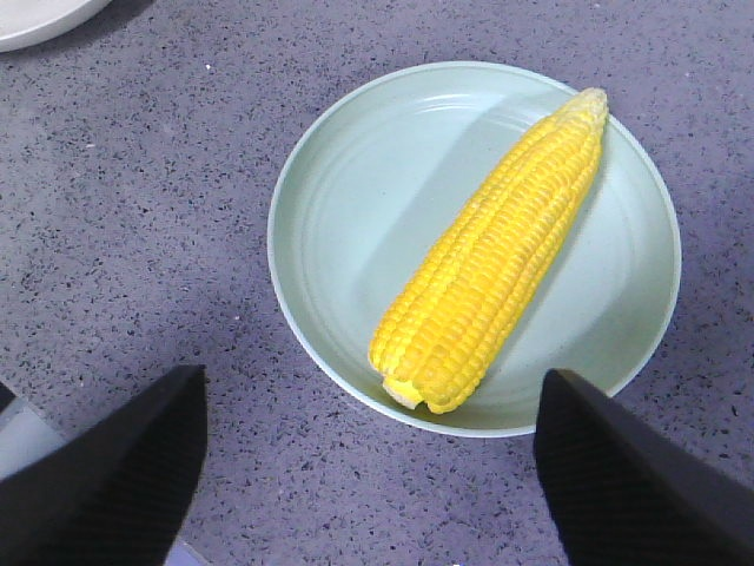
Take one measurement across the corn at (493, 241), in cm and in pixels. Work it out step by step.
Actual span ≈ 4.6 cm
Endpoints: (457, 217), (543, 275)
Apparent span = sqrt((543 - 457)^2 + (275 - 217)^2) = 104 px
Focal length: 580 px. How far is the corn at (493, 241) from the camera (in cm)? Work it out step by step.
Distance from the camera = focal length * actual span / apparent span = 580 * 4.6 / 104 = 25.7 cm
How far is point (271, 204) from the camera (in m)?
0.29
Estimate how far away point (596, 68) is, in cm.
35.1
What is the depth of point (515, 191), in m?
0.27
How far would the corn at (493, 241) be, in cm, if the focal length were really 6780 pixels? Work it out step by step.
Distance from the camera = focal length * actual span / apparent span = 6780 * 4.6 / 104 = 299.9 cm
